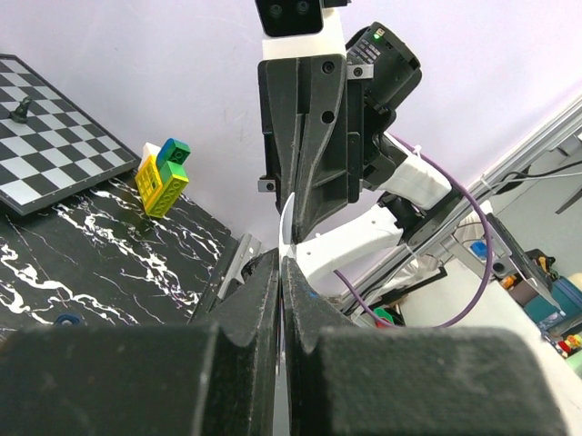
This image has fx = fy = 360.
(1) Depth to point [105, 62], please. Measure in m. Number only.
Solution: 0.718
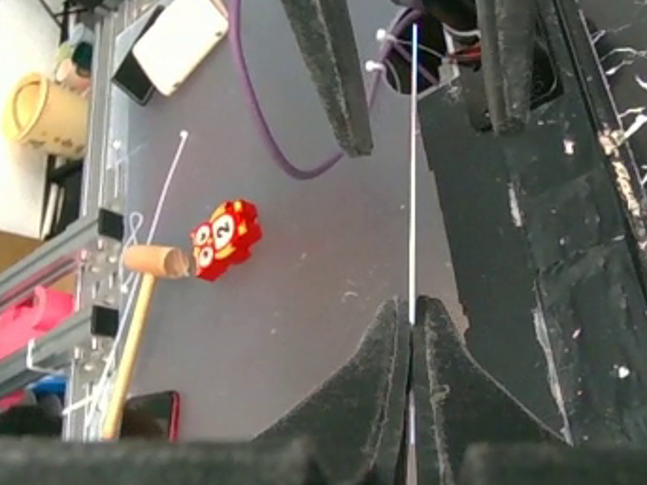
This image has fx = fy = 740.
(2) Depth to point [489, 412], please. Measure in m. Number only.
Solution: 0.086
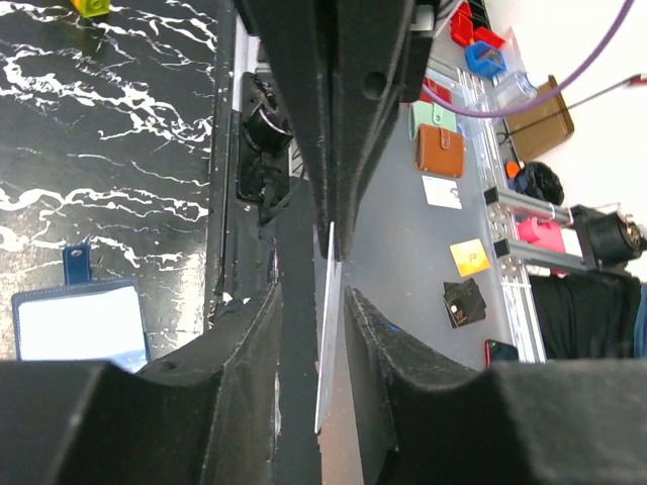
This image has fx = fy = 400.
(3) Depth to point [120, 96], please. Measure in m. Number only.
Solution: 0.459
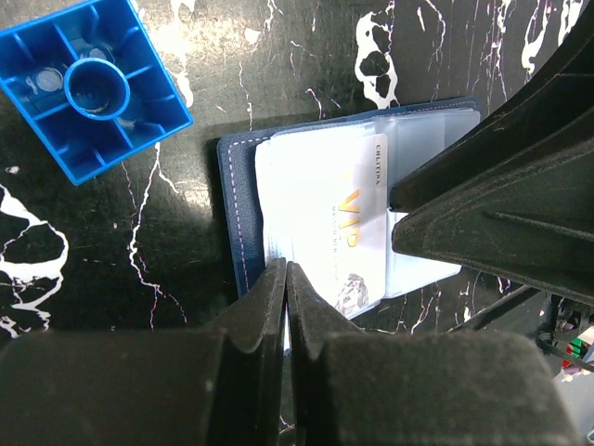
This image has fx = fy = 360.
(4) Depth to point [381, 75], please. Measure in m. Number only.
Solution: 0.171
